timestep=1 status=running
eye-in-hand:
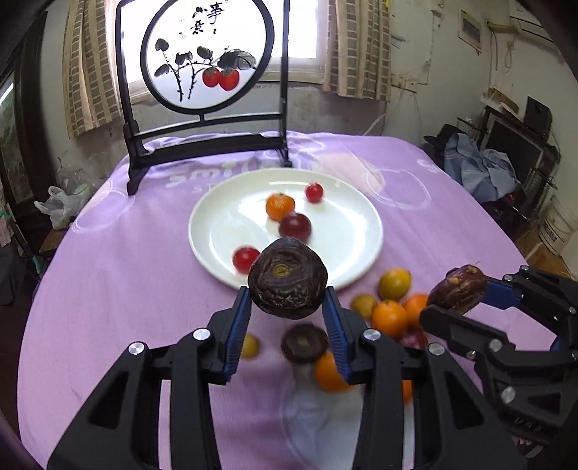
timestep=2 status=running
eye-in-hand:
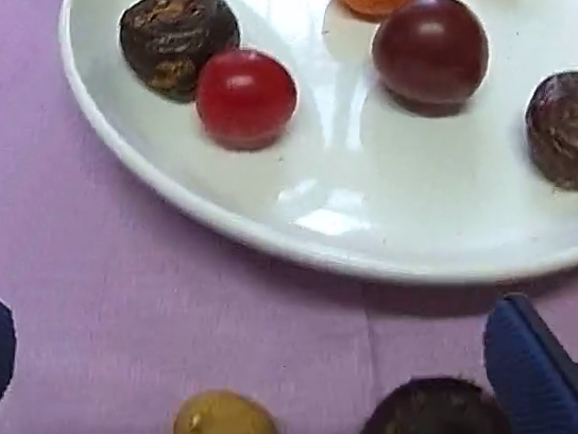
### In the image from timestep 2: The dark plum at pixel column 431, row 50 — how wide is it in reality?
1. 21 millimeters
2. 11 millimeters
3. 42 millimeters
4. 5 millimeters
3

